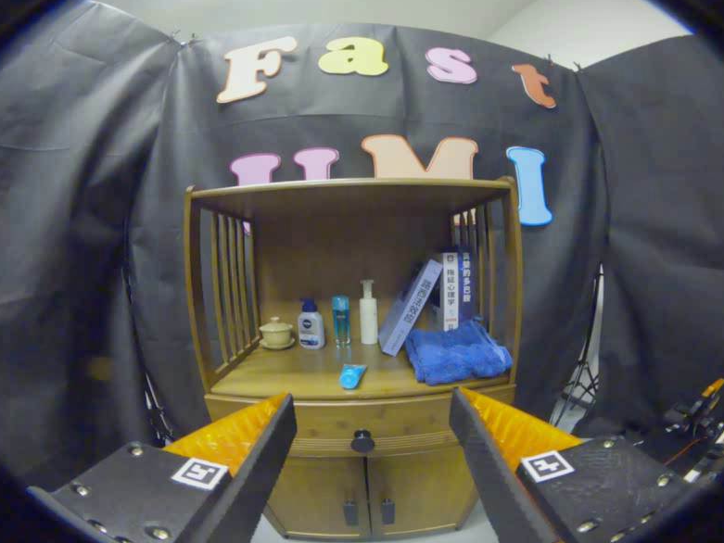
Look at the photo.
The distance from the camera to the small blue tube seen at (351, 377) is 47.1 cm.
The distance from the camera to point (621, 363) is 85.7 cm.
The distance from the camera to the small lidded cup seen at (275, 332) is 68.9 cm.
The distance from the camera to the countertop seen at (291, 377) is 52.7 cm.
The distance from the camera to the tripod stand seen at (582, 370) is 105.3 cm.
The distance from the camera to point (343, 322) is 72.5 cm.
